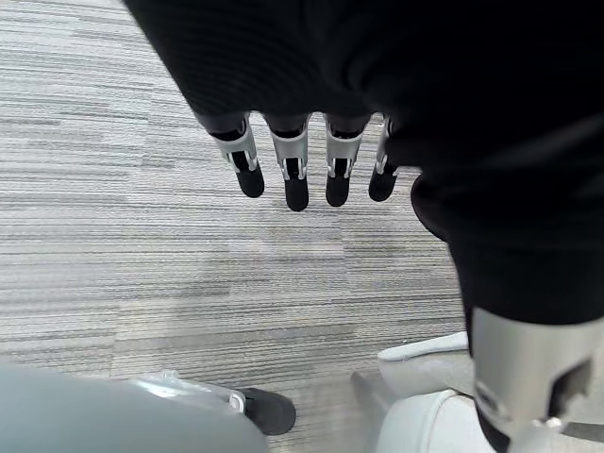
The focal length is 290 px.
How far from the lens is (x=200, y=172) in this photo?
2.261 ft

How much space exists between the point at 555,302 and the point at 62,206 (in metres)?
0.76

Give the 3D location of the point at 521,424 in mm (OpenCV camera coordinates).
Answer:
(55, 47, 77)

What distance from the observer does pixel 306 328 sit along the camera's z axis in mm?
605

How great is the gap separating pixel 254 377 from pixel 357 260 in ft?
1.09

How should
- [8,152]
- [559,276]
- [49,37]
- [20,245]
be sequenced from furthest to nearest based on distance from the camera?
[49,37]
[8,152]
[20,245]
[559,276]

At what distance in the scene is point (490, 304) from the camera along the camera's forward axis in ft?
0.24

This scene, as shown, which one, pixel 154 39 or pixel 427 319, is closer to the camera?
pixel 154 39

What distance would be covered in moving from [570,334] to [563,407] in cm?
1.9

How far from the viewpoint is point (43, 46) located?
727 mm

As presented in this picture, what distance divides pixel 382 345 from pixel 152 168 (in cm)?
63.9

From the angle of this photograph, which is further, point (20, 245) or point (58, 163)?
point (58, 163)

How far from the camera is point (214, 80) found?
7.1 centimetres

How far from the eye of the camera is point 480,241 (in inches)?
2.43

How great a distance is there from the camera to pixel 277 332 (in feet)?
1.93

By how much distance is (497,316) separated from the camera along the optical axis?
7.2cm

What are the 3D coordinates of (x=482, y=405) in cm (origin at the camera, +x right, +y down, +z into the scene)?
(4.9, 4.6, 8.4)

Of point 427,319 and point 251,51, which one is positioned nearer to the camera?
point 251,51

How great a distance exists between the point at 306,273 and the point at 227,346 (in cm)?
21.7

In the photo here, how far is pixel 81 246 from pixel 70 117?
12.80 inches

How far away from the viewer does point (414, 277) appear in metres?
0.71

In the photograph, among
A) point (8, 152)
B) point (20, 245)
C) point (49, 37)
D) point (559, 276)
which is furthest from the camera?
point (49, 37)

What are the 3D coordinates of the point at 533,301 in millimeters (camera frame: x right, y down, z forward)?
(50, 13, 65)
